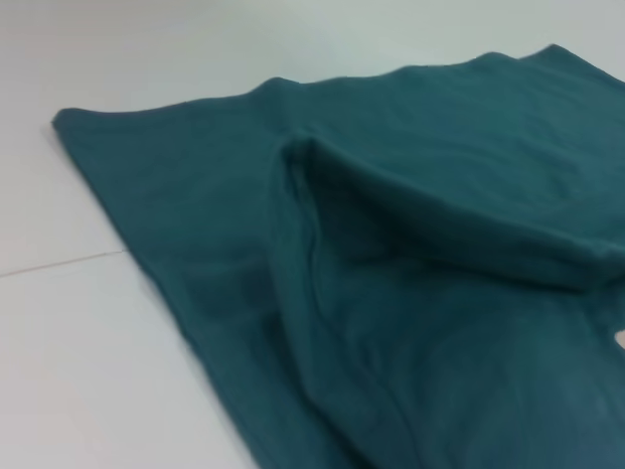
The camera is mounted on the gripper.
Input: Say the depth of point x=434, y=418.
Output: 10.2 inches
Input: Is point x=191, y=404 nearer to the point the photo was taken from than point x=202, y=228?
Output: yes
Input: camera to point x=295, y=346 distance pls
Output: 11.1 inches
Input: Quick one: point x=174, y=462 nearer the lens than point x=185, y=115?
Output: yes
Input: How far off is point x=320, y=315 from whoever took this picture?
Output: 11.9 inches
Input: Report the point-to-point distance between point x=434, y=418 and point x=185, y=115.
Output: 12.1 inches
